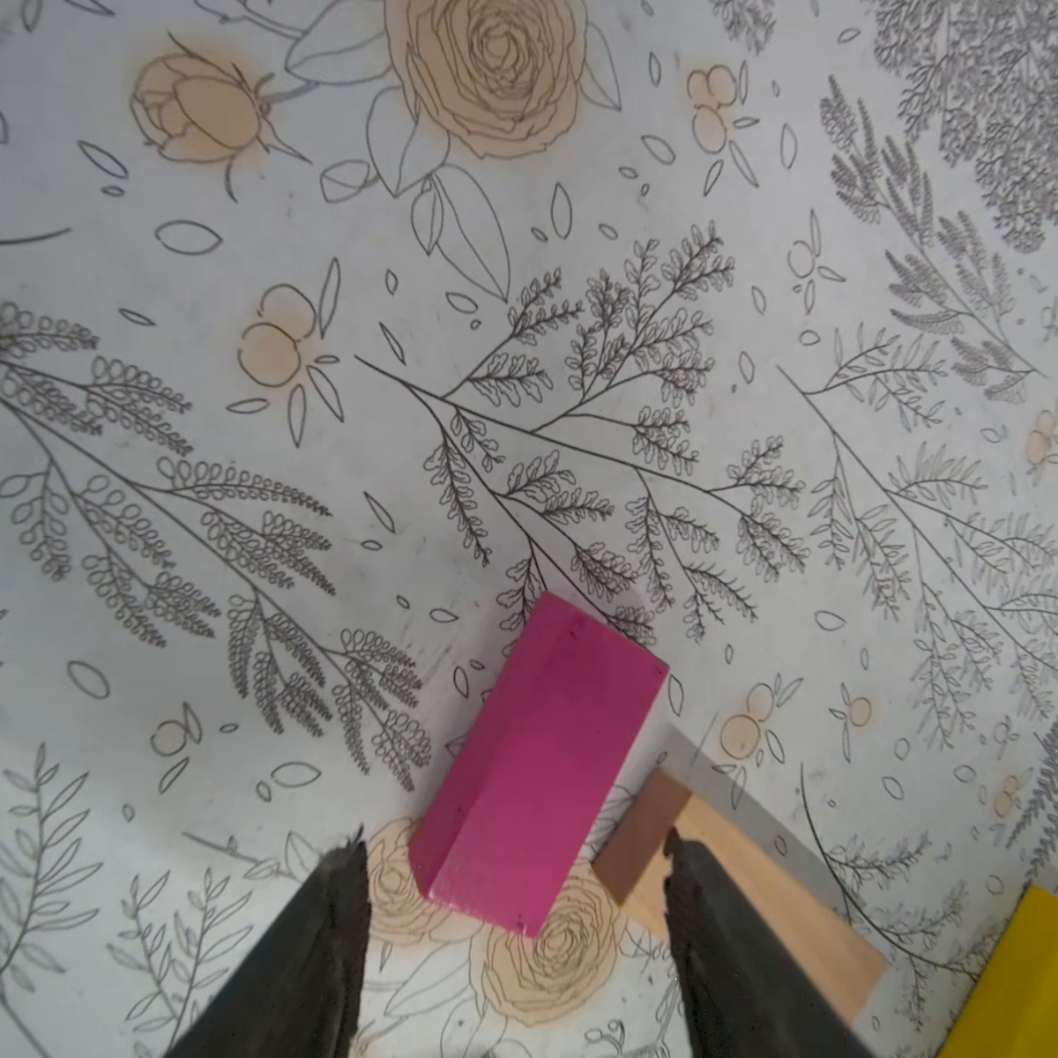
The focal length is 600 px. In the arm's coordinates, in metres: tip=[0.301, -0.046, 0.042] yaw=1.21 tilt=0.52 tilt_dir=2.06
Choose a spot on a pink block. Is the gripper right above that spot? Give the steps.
Pink block: at (542, 760)
Going straight down, the gripper lands at: (461, 795)
Offset right in the image ~ 0.016 m
Offset up in the image ~ 0.005 m
Image right, in the arm's axes = (cos(yaw), sin(yaw)) = (cos(1.21), sin(1.21)) = (0.353, 0.936)
Image up, in the arm's axes = (-sin(yaw), cos(yaw)) = (-0.936, 0.353)
Move = offset right * image right + offset up * image up = 0.016 * (0.353, 0.936) + 0.005 * (-0.936, 0.353) = (0.001, 0.017) m
Goal = tip + move = (0.301, -0.046) + (0.001, 0.017) = (0.302, -0.029) m
Distance to move = sqrt(0.001**2 + 0.017**2) = 0.017 m
Lined up (within 0.02 m)? 0.017 < 0.02, so yes
